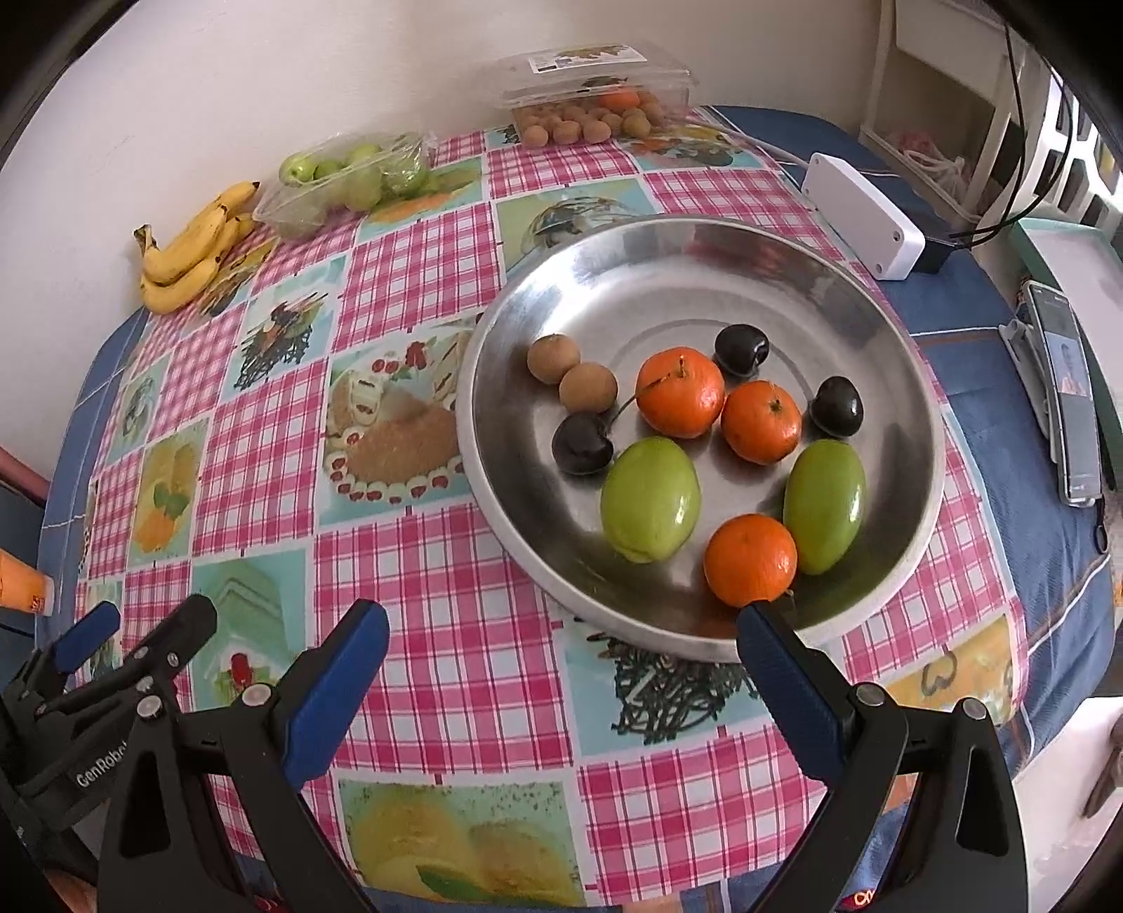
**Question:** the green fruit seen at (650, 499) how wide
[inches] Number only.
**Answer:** 1.5

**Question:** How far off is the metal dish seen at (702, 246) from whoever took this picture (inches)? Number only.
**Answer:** 8.7

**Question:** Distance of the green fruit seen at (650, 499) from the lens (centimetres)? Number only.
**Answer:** 15.6

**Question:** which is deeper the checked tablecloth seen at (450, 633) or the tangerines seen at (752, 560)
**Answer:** checked tablecloth

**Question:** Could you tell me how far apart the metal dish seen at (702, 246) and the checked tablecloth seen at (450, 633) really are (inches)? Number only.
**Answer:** 9.9

